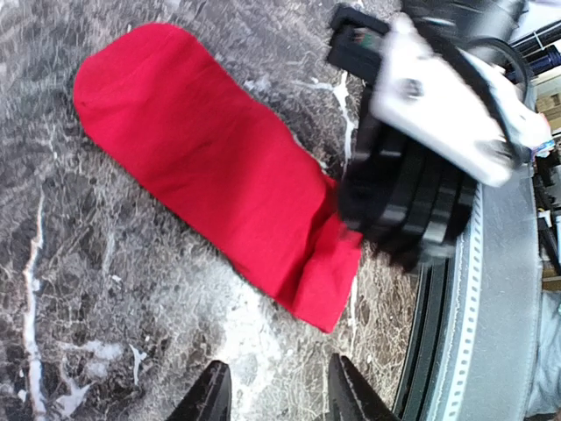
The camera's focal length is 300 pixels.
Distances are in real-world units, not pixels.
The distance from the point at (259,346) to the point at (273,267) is 4 centimetres.
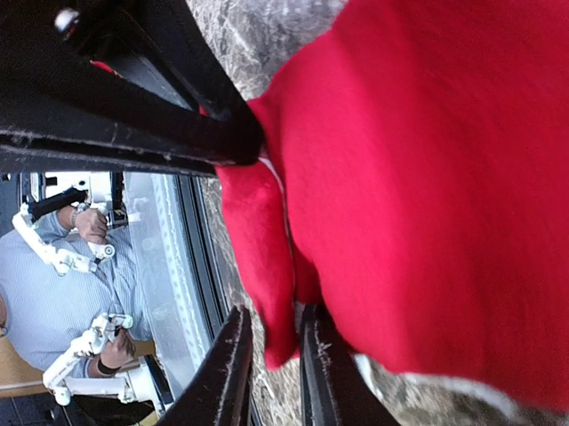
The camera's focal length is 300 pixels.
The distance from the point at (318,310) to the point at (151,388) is 94 centimetres.
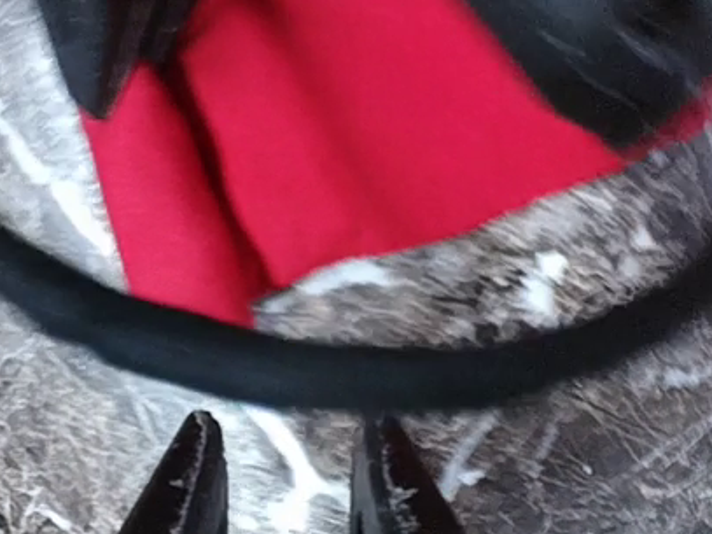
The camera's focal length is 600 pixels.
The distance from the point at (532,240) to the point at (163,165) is 9 centimetres.
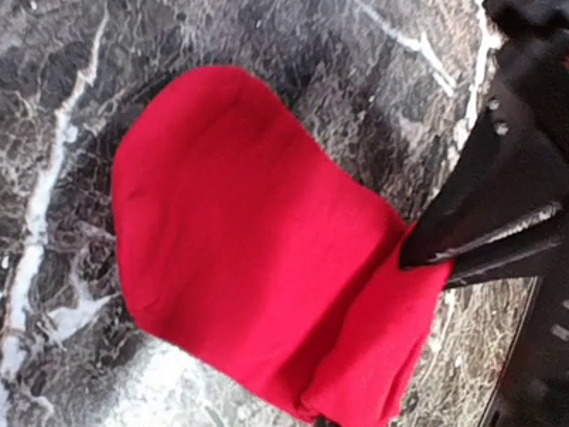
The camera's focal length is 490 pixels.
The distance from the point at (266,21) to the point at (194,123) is 5 centimetres.
